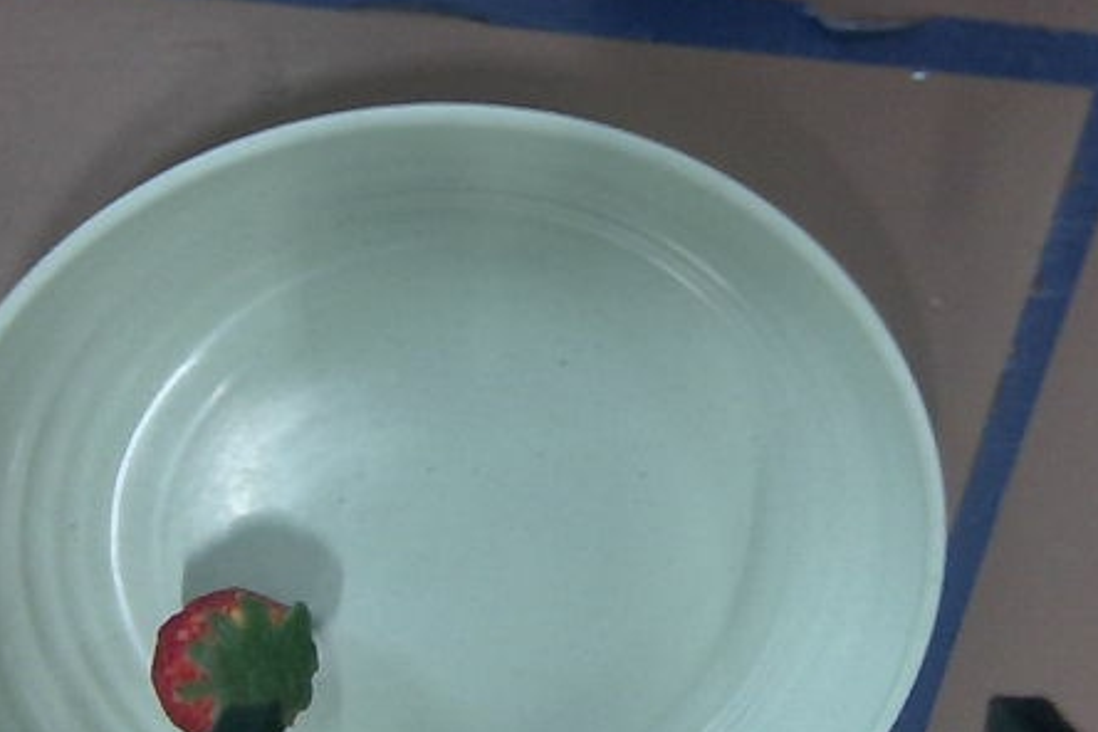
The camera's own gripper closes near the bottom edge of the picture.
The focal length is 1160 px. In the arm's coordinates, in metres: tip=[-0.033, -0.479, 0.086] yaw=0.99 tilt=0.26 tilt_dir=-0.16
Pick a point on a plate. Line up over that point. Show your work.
Plate: pixel (488, 384)
Spot straight below the gripper: (569, 461)
Error right in the picture ≈ -0.015 m
Error up in the picture ≈ 0.018 m
Picture right, in the arm's axes = (cos(yaw), sin(yaw)) = (cos(0.99), sin(0.99)) = (0.549, 0.836)
Picture up, in the arm's axes = (-sin(yaw), cos(yaw)) = (-0.836, 0.549)
Move = error right × picture right + error up × picture up = -0.015 × (0.549, 0.836) + 0.018 × (-0.836, 0.549) = (-0.023, -0.003) m
New position = tip + move = (-0.033, -0.479) + (-0.023, -0.003) = (-0.056, -0.482) m
Length of the move = √((-0.023)² + (-0.003)²) = 0.023 m
Lined up before the move (within 0.02 m)? 0.023 ≥ 0.02, so no
